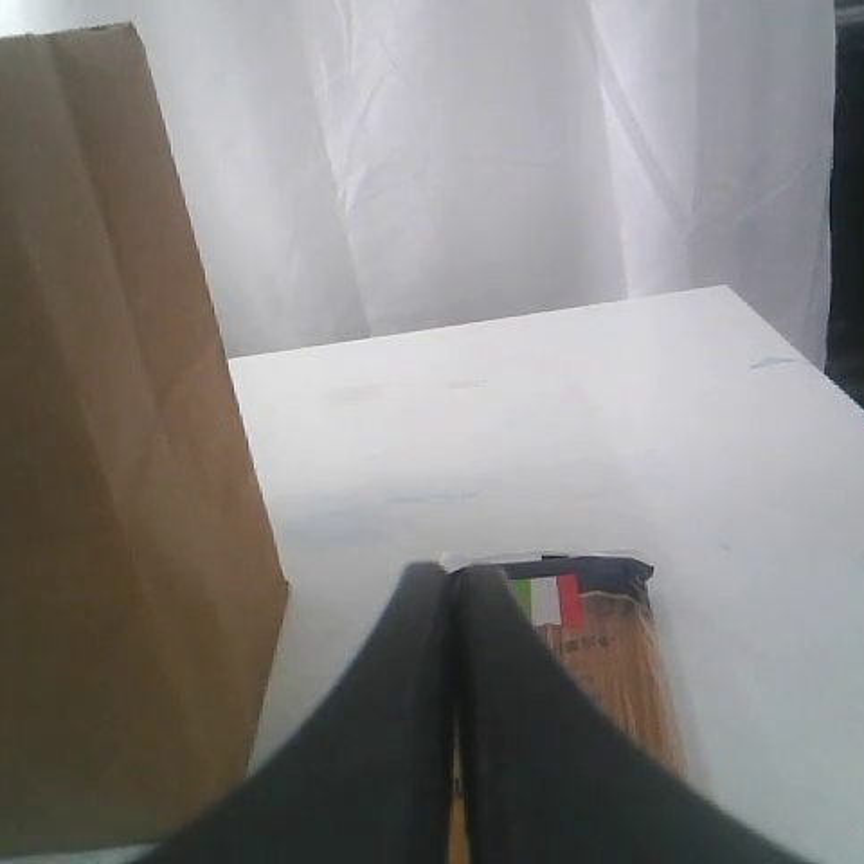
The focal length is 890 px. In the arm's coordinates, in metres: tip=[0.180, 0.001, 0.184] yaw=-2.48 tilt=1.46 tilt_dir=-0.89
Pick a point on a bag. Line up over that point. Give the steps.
Bag: at (78, 589)
Where the gripper would land: below the image
Offset right in the image: about -0.118 m
Offset up in the image: about 0.120 m
Image right, in the arm's axes = (cos(yaw), sin(yaw)) = (cos(-2.48), sin(-2.48)) = (-0.789, -0.614)
Image up, in the arm's axes = (-sin(yaw), cos(yaw)) = (0.614, -0.789)
Move = offset right * image right + offset up * image up = -0.118 * (-0.789, -0.614) + 0.120 * (0.614, -0.789) = (0.167, -0.022) m
Goal = tip + move = (0.180, 0.001) + (0.167, -0.022) = (0.347, -0.021) m
Length of the move = sqrt(0.167^2 + (-0.022)^2) = 0.168 m
Lined up to begin with (within 0.02 m)? 0.168 >= 0.02, so no
